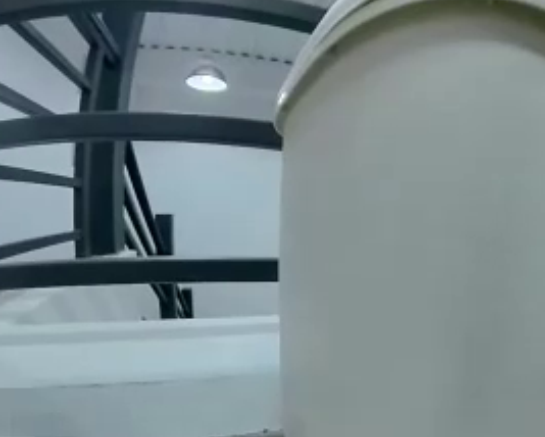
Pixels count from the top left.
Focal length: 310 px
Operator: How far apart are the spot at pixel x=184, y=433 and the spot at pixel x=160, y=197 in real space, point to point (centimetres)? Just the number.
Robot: 284.3
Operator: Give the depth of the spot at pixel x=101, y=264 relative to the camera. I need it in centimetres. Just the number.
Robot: 38.1
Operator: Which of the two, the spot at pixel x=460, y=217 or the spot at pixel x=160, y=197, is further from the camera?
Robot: spot at pixel x=160, y=197
